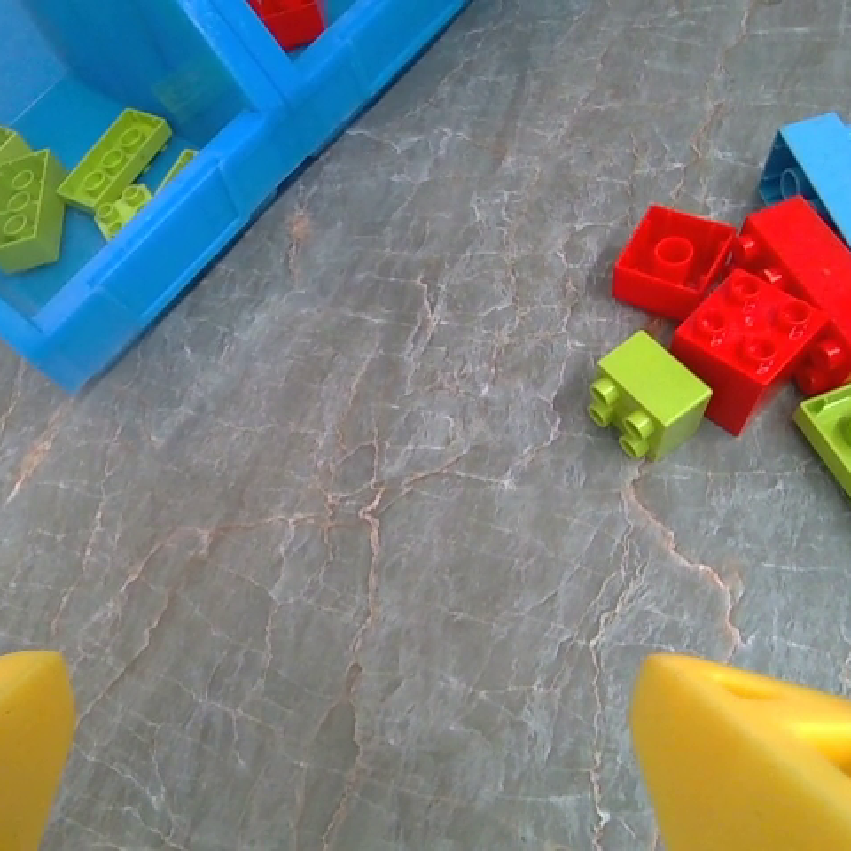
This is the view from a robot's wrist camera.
If the camera faces along -z, as in OpenGL, which would have the smaller z coordinate, the long green brick at pixel (139, 137) or the yellow-green brick at pixel (646, 394)? Format: JSON Answer: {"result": "the long green brick"}
If the two objects were actually the same size, which would look bigger in the image, the long green brick at pixel (139, 137) or the yellow-green brick at pixel (646, 394)? Format: JSON Answer: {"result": "the yellow-green brick"}
Suppose a light puff of air blows the yellow-green brick at pixel (646, 394) slightly toward the camera's left. Do the yellow-green brick at pixel (646, 394) and the long green brick at pixel (139, 137) end up closer together or further apart? Format: JSON Answer: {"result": "closer together"}
If the yellow-green brick at pixel (646, 394) were pushed sideways until it fit snugly against the long green brick at pixel (139, 137), which way would it travel in the photo, left or right? Format: JSON Answer: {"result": "left"}
Suppose a haze effect is added that grows stronger toward the bottom of the picture; which of the yellow-green brick at pixel (646, 394) or the long green brick at pixel (139, 137) looks hazier? Format: JSON Answer: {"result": "the yellow-green brick"}
In standard image coordinates, where y grows downward, which of the long green brick at pixel (139, 137) or the yellow-green brick at pixel (646, 394) has the larger y value? Format: JSON Answer: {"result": "the yellow-green brick"}
